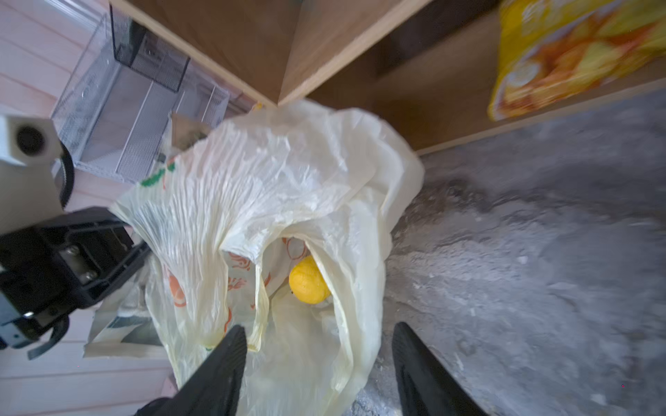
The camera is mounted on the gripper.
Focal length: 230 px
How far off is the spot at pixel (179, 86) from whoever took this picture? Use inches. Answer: Approx. 23.8 inches.
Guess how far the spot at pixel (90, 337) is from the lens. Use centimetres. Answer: Approx. 24.9 centimetres.
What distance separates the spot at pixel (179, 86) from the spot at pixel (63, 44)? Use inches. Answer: Approx. 11.7 inches.
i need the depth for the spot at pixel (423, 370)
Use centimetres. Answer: Approx. 6.8 centimetres.
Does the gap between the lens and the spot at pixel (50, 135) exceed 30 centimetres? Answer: No.
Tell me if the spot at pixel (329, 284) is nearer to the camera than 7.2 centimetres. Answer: No.
